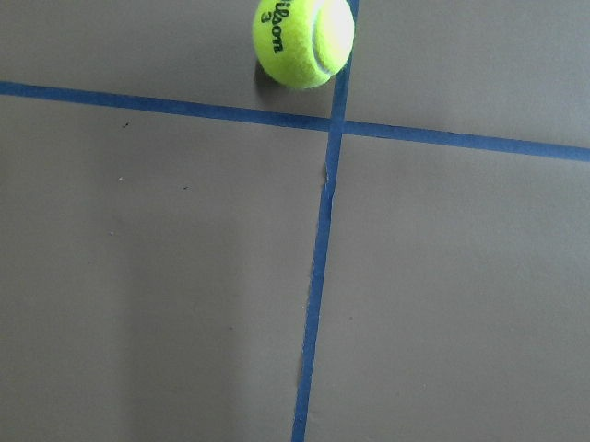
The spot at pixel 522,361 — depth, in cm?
around 33.6 centimetres
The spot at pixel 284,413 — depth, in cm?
around 34.2 centimetres
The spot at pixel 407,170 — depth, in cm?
around 32.4 centimetres
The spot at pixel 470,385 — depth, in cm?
around 33.8 centimetres
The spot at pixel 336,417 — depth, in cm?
around 34.2 centimetres
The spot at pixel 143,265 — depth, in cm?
around 33.3 centimetres
